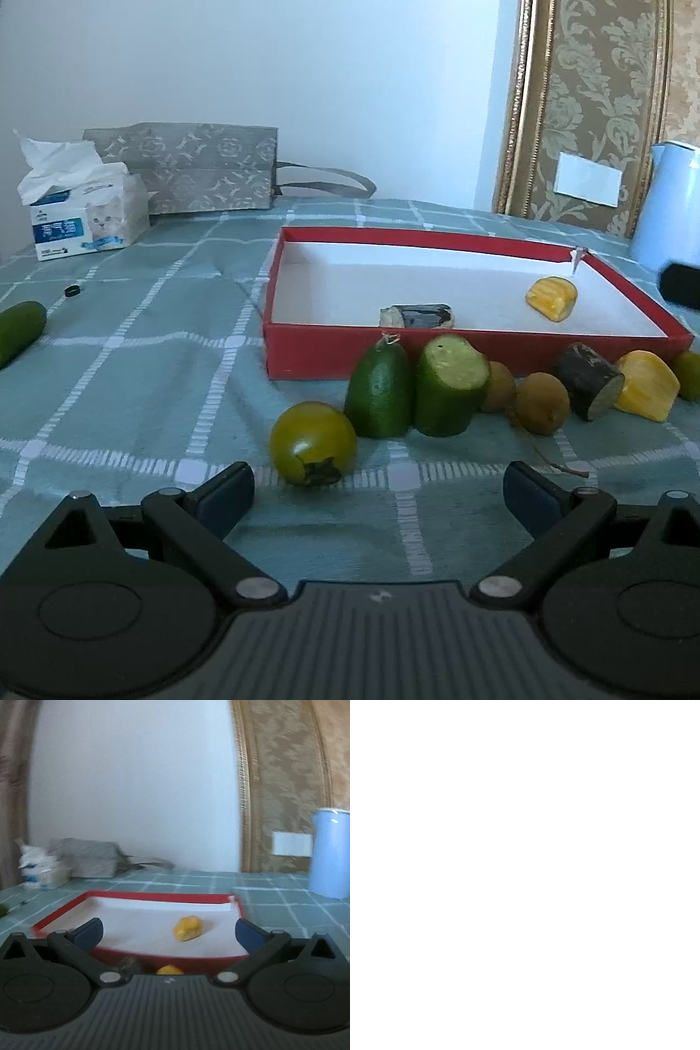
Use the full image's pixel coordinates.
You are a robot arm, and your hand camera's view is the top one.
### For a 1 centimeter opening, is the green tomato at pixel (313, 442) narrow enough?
no

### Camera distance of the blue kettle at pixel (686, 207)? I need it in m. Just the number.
0.495

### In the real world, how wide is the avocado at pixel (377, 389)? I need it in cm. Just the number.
3.0

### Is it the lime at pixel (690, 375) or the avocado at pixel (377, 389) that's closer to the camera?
avocado

